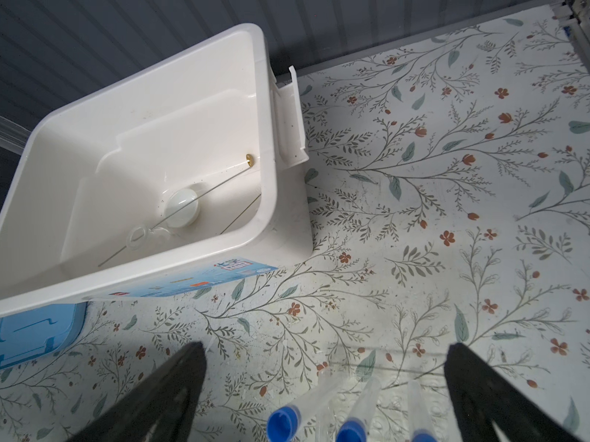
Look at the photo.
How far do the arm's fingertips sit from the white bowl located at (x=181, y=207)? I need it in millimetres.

395

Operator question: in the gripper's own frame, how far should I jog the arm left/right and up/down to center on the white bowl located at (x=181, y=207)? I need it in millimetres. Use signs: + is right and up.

(-231, -84)

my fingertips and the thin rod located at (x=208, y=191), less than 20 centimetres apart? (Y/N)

N

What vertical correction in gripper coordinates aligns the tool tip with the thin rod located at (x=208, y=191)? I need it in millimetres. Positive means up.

-70

